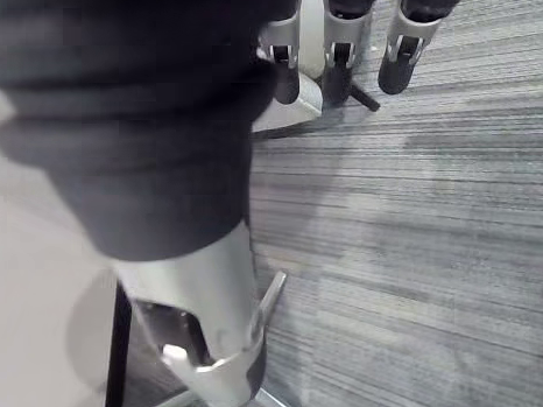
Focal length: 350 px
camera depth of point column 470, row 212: 54.4 cm
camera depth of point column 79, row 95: 4.5 cm
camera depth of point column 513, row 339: 50.6 cm
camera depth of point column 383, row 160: 63.2 cm
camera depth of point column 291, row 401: 73.6 cm
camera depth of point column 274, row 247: 78.4 cm
